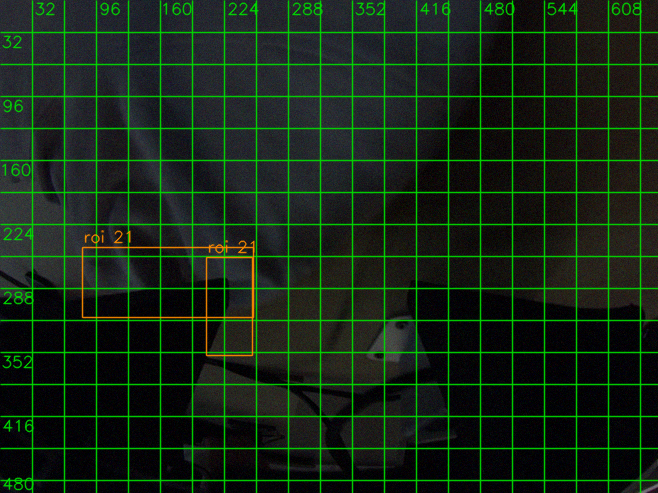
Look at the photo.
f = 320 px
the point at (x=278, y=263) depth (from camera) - 127 mm
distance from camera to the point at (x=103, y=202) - 107 mm
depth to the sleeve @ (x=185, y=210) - 114 mm
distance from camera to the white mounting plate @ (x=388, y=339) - 181 mm
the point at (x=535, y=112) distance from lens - 82 mm
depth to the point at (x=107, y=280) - 130 mm
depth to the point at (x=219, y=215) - 114 mm
